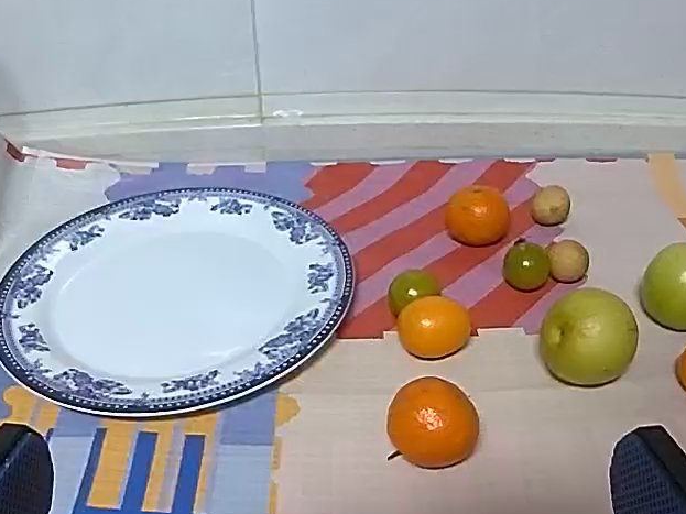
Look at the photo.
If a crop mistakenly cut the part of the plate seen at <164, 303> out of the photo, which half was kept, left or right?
right
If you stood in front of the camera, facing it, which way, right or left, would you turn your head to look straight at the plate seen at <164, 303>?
right
